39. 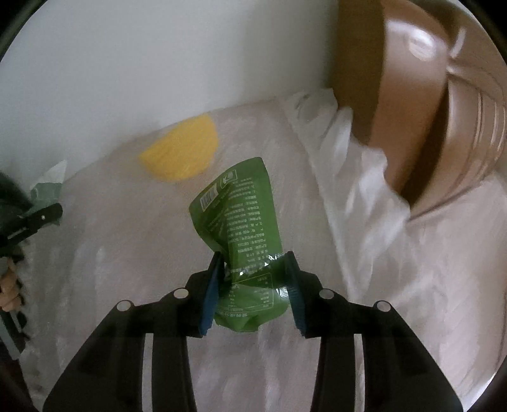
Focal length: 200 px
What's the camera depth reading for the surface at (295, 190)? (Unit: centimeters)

around 17.2 centimetres

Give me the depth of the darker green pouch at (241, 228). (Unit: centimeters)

around 9.8 centimetres

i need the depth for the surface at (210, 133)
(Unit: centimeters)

around 18.7 centimetres

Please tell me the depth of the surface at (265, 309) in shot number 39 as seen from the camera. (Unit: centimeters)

around 9.1 centimetres

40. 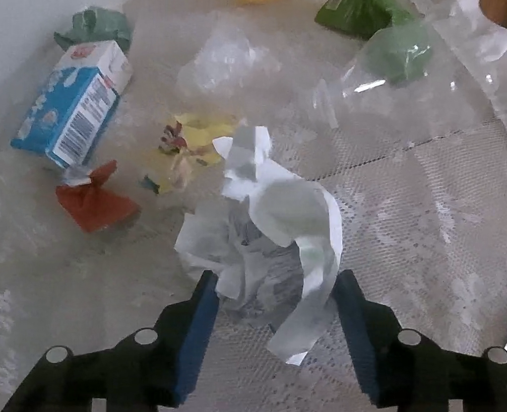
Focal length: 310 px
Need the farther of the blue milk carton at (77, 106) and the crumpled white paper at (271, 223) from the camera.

the blue milk carton

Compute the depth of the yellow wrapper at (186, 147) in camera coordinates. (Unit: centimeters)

around 17.0 centimetres

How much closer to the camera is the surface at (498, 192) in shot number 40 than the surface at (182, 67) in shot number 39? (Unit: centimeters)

4.9 centimetres

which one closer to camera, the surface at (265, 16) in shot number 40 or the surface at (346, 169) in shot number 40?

the surface at (346, 169) in shot number 40

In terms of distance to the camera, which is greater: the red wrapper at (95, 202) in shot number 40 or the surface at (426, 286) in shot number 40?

the red wrapper at (95, 202) in shot number 40

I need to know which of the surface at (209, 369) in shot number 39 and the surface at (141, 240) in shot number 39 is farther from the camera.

the surface at (141, 240) in shot number 39

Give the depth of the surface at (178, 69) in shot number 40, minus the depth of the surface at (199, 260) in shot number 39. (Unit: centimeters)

7.3 centimetres

